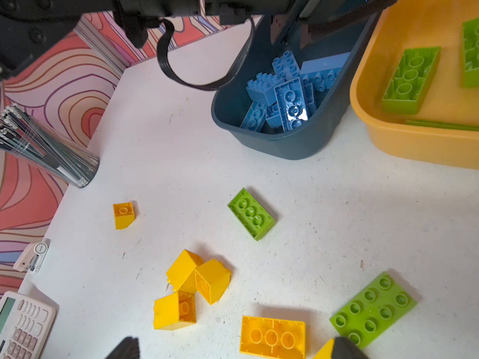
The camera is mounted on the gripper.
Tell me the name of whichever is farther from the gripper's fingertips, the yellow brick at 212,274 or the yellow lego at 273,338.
yellow brick

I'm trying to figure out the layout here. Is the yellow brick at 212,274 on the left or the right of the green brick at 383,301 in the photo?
left

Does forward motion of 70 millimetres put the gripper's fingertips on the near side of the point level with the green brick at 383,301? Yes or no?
yes

